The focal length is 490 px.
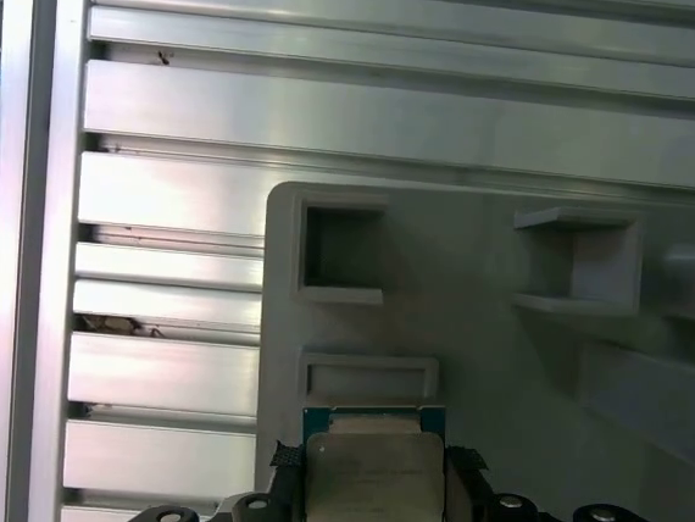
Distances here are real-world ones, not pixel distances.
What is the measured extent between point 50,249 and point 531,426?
22.7 cm

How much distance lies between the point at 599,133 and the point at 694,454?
13.8 centimetres

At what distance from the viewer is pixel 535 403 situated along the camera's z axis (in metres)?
0.21

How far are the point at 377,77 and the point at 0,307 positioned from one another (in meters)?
0.20

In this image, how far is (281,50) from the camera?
21.5cm

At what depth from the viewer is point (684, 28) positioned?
220 mm

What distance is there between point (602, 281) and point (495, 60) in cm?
10.7

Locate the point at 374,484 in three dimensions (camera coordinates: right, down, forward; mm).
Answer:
(9, 69, 146)

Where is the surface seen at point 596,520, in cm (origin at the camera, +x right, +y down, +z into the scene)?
(5.5, 5.7, 10.3)

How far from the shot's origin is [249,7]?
214 millimetres

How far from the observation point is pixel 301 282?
17.1 cm

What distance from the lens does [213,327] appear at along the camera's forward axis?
21.4 cm

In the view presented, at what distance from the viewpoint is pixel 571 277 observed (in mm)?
211

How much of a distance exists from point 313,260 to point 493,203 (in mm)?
81

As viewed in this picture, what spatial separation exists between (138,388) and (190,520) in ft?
0.41

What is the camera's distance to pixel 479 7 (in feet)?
0.71

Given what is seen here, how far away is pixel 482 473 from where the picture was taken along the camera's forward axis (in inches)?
5.26

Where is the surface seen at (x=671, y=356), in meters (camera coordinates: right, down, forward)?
(0.146, 0.043, 0.215)
